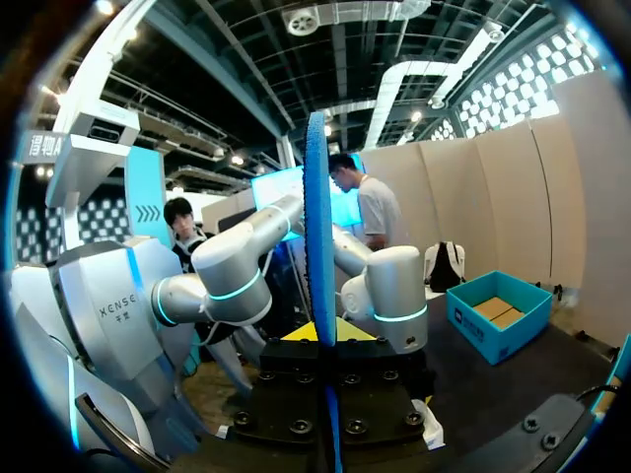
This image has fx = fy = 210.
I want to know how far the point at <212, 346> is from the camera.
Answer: I'd estimate 1.05 m.
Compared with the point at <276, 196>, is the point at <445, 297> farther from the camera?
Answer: No
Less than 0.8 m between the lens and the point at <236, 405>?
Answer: No
